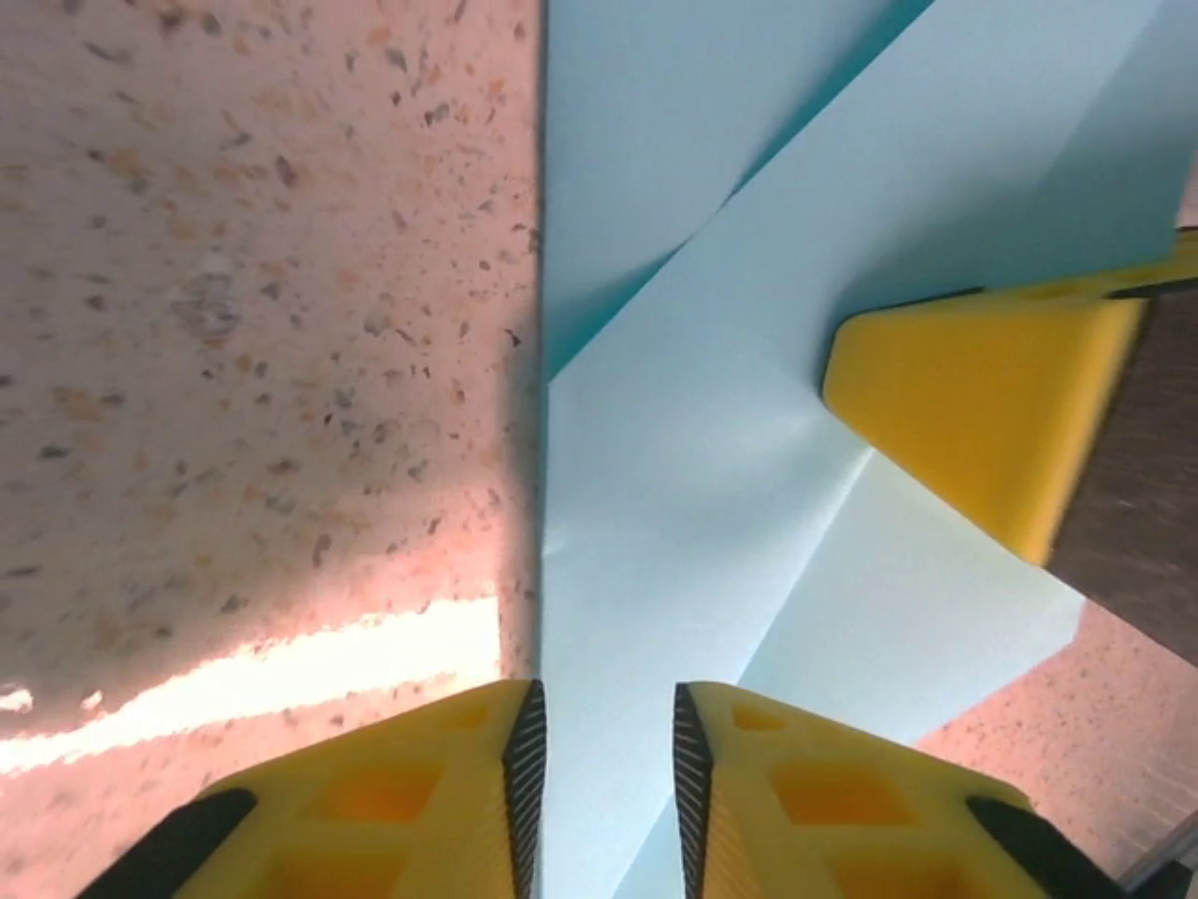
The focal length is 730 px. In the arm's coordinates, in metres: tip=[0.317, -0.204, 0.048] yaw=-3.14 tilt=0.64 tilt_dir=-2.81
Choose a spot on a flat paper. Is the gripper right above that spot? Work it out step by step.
Flat paper: at (693, 471)
Spot straight below the gripper: (478, 599)
Gap right in the image ~ 0.042 m
Gap up in the image ~ 0.016 m
Image right, in the arm's axes = (cos(yaw), sin(yaw)) = (cos(-3.14), sin(-3.14)) = (-1.000, -0.002)
Image up, in the arm's axes = (-sin(yaw), cos(yaw)) = (0.002, -1.000)
Move = gap right * image right + gap up * image up = 0.042 * (-1.000, -0.002) + 0.016 * (0.002, -1.000) = (-0.042, -0.016) m
Target = tip + move = (0.317, -0.204) + (-0.042, -0.016) = (0.275, -0.220) m
Distance to move = sqrt((-0.042)**2 + (-0.016)**2) = 0.045 m
Lined up (within 0.02 m)? 0.045 >= 0.02, so no
